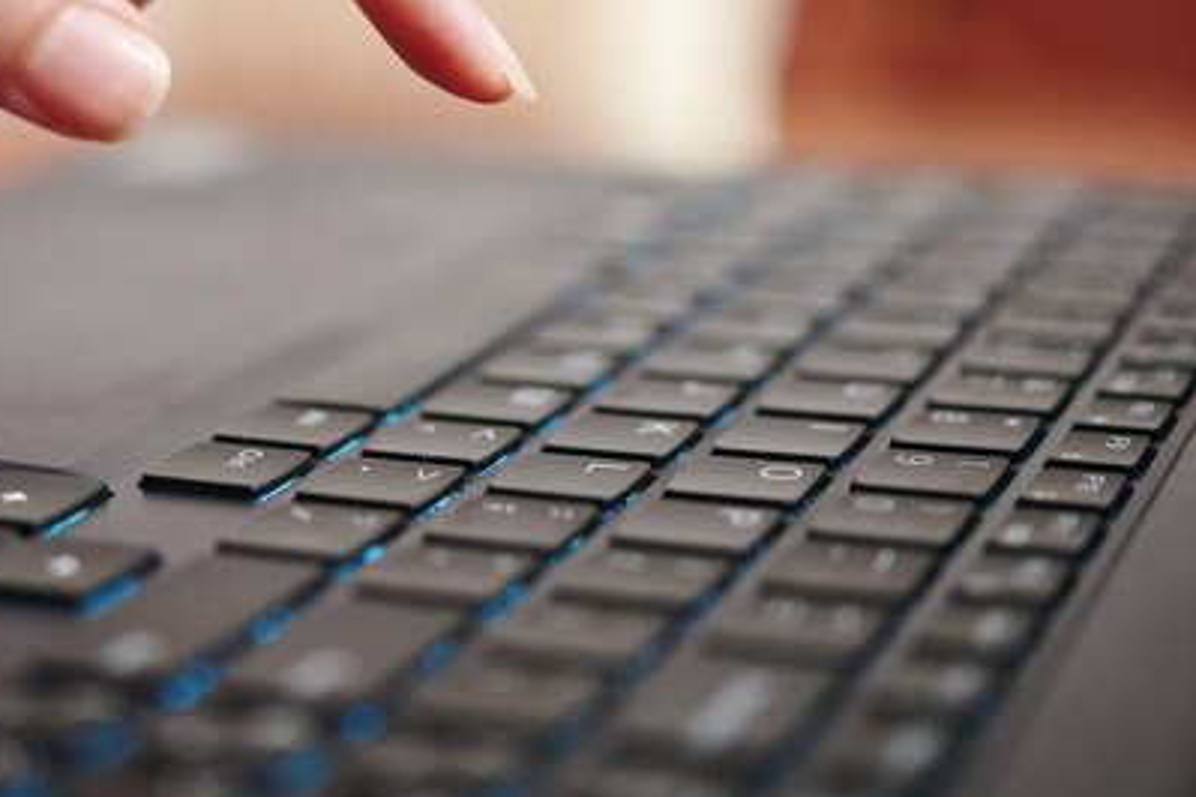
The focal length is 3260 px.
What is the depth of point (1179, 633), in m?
0.28
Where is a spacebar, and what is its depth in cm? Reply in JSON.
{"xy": [439, 334], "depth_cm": 39.2}
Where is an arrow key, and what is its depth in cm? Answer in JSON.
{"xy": [19, 498], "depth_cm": 31.0}
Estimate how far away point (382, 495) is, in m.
0.31
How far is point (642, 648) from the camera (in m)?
0.27
